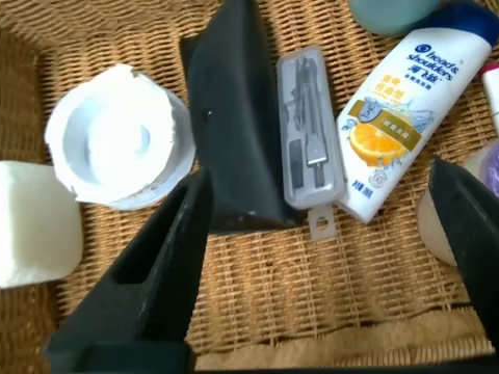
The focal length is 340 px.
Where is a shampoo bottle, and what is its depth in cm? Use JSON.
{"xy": [410, 104], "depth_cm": 21.6}
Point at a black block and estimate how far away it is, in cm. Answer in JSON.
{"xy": [232, 124], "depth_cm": 23.9}
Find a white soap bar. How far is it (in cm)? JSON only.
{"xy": [25, 224], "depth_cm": 22.2}
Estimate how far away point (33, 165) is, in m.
0.240
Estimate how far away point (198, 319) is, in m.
0.249
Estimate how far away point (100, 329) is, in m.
0.068
